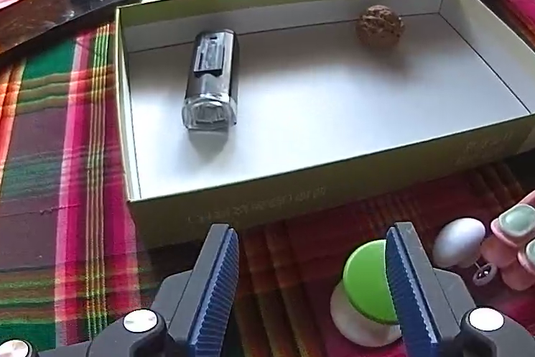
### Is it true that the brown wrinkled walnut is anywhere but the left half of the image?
Yes.

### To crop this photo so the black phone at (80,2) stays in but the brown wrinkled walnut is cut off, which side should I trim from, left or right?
Right.

